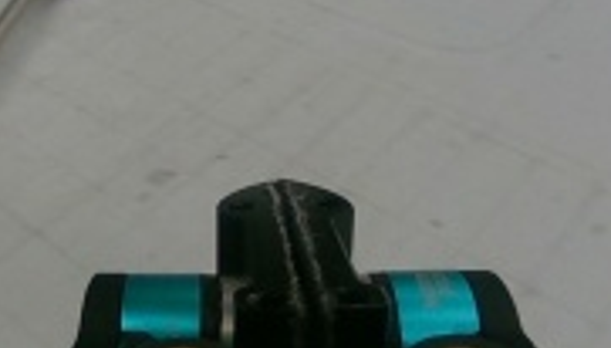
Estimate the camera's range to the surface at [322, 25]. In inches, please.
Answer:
11.5 inches
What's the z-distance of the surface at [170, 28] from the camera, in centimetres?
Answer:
28.8 centimetres
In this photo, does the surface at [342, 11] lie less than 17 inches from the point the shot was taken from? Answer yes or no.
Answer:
Yes
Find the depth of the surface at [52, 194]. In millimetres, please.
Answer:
220 millimetres
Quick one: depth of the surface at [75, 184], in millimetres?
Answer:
223 millimetres
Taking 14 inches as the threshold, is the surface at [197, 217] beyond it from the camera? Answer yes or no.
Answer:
No
